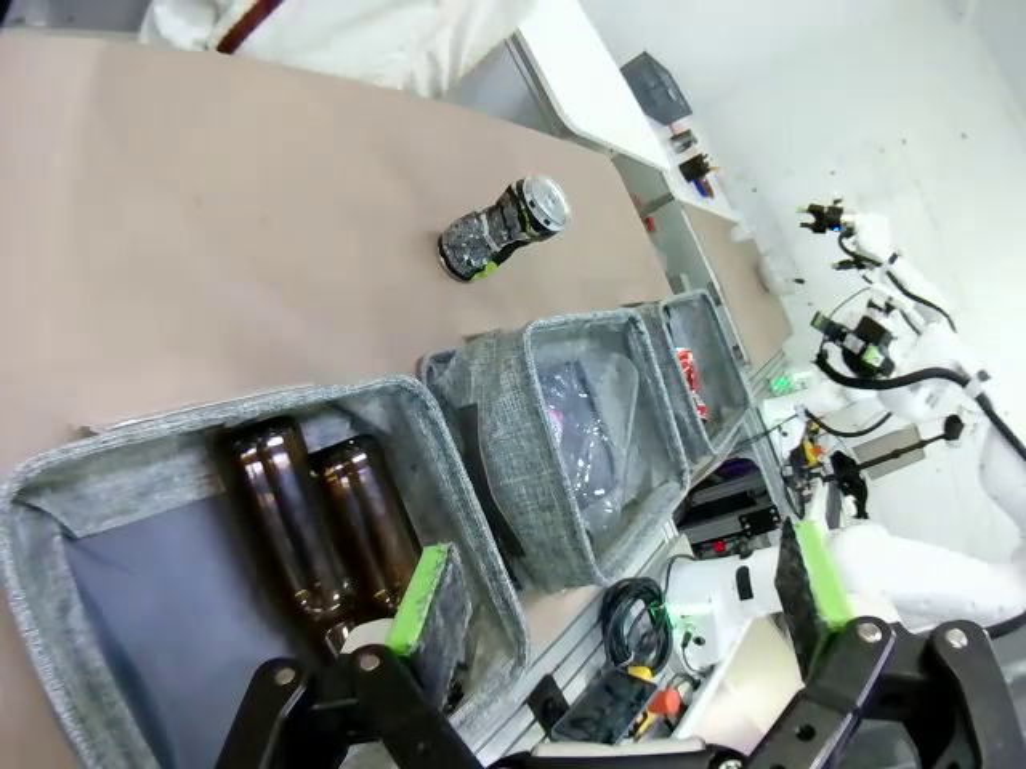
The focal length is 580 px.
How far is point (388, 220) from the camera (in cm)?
52.2
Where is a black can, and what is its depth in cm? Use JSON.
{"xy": [529, 215], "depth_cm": 48.9}
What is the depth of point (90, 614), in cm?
22.8
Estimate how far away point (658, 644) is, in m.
0.848
